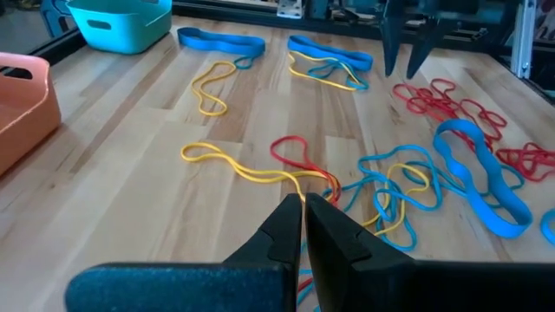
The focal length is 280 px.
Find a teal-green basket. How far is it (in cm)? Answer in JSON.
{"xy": [122, 25], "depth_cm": 38.0}
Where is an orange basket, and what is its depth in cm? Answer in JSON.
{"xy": [33, 94], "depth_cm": 28.0}
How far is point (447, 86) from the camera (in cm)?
44.2
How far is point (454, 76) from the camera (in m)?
0.470
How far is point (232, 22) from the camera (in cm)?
56.3
